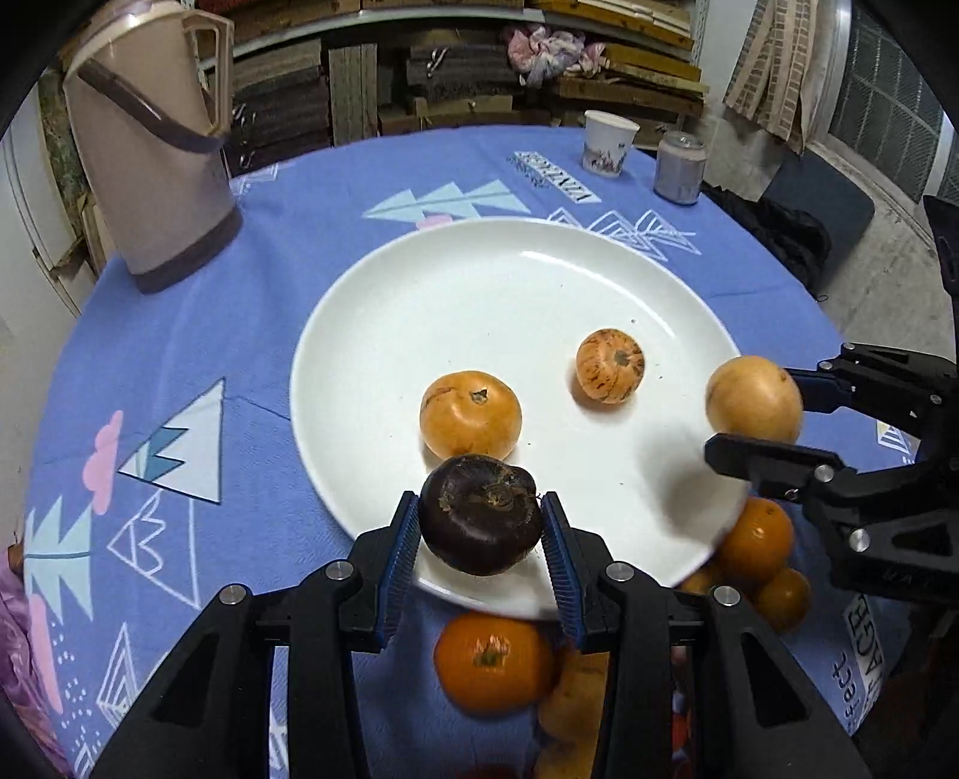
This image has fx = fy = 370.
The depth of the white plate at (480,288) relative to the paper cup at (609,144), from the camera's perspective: closer.
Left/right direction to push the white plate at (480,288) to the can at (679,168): right.
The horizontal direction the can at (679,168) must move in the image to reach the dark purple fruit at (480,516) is left.
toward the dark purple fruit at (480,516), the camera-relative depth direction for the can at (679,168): closer
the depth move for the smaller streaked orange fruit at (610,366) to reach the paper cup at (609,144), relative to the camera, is farther
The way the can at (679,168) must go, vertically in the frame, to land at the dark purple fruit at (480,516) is down.
